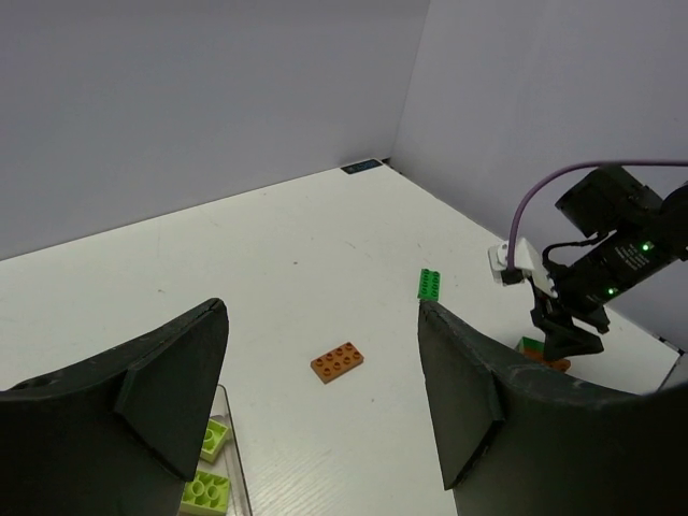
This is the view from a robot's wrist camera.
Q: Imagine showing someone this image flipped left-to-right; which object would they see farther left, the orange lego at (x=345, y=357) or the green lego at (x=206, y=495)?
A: The orange lego
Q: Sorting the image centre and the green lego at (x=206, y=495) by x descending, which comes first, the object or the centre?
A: The centre
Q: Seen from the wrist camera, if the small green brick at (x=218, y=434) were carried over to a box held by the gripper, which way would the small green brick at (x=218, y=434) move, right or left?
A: Right
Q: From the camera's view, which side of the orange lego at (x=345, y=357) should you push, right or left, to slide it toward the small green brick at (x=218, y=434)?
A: Right
